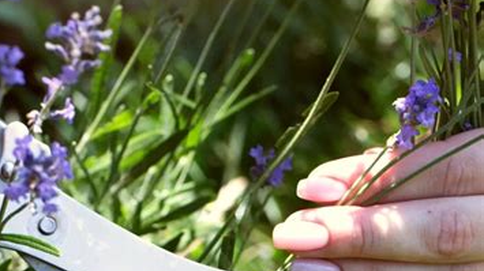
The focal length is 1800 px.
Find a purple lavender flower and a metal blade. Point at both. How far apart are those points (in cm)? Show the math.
Purple lavender flower: at (38, 173), depth ≈ 49.5 cm
Metal blade: at (145, 264), depth ≈ 59.5 cm
Gap across the image ≈ 4.1 cm
Depth gap = 59.5 − 49.5 = 10.0 cm
Straight-line distance = √(gap across the image² + depth gap²) = √(4.1² + 10.0²) = 10.8 cm
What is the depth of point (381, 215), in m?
0.570
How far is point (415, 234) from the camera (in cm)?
57.1
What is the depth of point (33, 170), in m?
0.495
